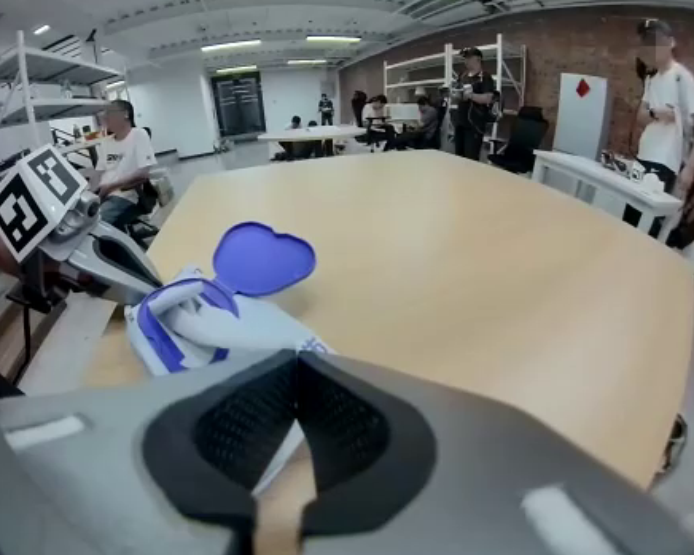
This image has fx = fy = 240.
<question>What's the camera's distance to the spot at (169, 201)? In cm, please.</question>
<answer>It's about 265.3cm away.</answer>
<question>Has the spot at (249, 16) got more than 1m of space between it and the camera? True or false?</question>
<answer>True</answer>
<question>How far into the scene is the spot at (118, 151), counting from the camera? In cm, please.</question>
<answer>The depth is 110.0cm.</answer>
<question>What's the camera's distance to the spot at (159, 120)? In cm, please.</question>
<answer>386.7cm, roughly.</answer>
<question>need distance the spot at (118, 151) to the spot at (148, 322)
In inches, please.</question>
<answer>I'd say 78.6in.</answer>
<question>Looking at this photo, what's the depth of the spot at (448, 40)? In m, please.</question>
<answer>I'd say 3.232m.</answer>
